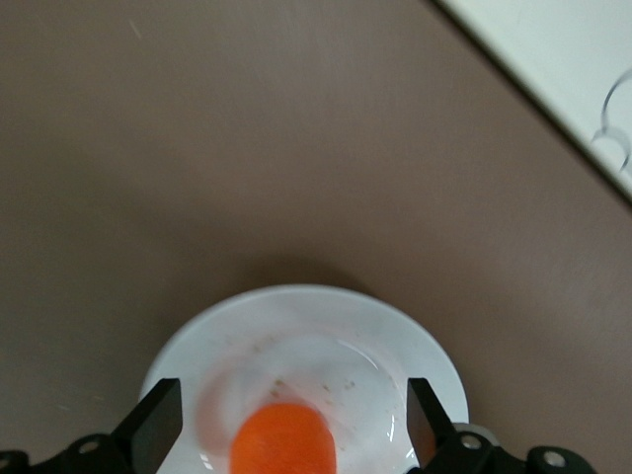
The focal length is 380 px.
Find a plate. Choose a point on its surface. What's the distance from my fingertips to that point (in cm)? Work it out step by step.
Where the fingertips would meet: at (295, 386), depth: about 16.4 cm
Plate: at (337, 351), depth: about 28.3 cm
Ahead = object depth - fingertip depth = 28.3 - 16.4 = 11.9 cm
Right of the fingertips: about 2.4 cm
Down from the fingertips: about 1.9 cm
Straight-line distance = sqrt(ahead^2 + right^2 + down^2) = sqrt(11.9^2 + 2.4^2 + 1.9^2) = 12.3 cm
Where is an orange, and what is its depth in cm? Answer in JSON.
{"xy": [286, 438], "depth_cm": 25.9}
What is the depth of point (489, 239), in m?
0.27
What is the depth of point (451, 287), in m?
0.28
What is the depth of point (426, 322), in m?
0.28
